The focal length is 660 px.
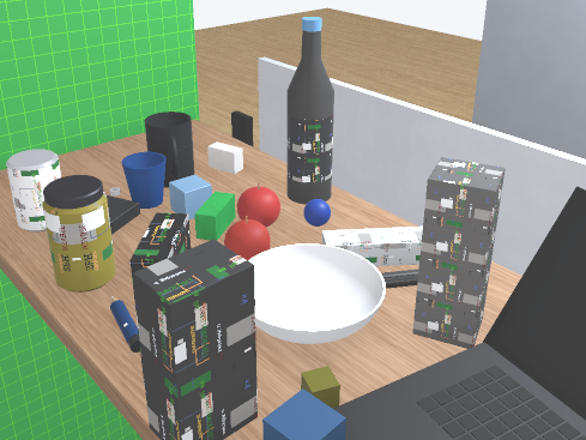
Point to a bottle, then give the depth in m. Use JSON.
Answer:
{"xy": [309, 121], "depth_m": 1.032}

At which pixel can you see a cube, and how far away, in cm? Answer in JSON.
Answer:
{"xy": [188, 194], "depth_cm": 103.4}

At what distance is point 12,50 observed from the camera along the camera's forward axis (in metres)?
1.147

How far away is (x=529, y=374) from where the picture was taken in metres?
0.729

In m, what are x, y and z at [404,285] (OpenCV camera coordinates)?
(0.149, 0.087, 0.890)

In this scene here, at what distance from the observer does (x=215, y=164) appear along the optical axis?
4.015 feet

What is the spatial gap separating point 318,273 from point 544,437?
341 millimetres

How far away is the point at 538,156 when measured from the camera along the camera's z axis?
105.9 centimetres

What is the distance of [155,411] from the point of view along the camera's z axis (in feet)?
2.140

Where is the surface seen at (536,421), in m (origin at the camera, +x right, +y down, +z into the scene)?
(0.240, 0.198, 0.671)

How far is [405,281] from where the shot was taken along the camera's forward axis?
34.79 inches

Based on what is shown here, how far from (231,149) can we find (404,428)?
2.198 feet

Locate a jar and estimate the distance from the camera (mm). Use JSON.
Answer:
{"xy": [79, 233], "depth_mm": 834}

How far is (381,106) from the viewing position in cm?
128.5

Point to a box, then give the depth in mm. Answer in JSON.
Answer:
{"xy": [198, 347], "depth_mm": 592}

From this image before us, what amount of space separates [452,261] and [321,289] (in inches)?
7.83

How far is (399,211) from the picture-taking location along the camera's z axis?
1.342 meters
